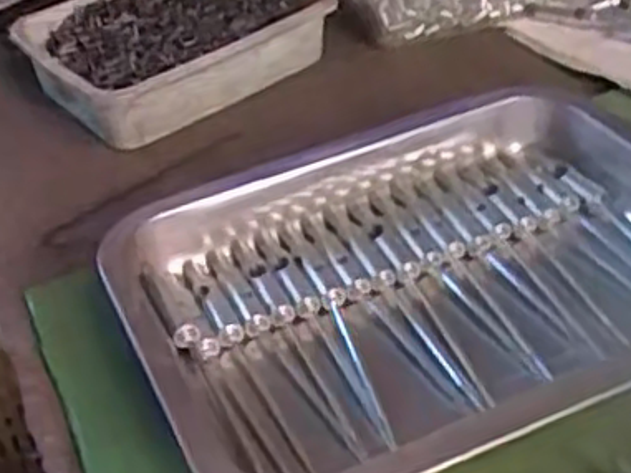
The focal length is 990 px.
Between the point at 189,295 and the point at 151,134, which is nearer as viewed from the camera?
the point at 189,295

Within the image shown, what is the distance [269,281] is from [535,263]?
0.130m

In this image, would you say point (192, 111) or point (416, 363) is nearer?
point (416, 363)

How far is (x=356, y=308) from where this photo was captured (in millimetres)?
455

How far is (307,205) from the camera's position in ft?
1.638

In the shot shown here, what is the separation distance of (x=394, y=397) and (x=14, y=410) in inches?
26.10

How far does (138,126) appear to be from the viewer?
0.551 m

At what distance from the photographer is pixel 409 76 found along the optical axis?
23.85 inches

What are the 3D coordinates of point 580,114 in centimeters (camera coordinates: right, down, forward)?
(13.0, -6.0, 50.1)

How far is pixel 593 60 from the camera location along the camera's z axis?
24.01 inches

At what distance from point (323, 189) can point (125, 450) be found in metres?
0.174

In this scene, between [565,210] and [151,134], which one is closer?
[565,210]

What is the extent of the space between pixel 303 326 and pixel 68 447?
0.114 metres

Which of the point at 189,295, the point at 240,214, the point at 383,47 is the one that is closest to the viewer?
the point at 189,295

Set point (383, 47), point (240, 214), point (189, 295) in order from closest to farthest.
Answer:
point (189, 295) → point (240, 214) → point (383, 47)

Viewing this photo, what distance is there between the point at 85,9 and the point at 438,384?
33.6cm

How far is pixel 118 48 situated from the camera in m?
0.593

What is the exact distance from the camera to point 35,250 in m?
0.494

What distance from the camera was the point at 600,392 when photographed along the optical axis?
0.366m

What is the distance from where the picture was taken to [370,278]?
1.492 feet

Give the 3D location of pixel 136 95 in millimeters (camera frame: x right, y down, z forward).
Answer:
(-99, -78, 539)

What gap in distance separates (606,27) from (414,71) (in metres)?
0.126

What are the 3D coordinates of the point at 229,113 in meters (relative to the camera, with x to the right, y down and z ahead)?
(-0.053, -0.076, 0.605)
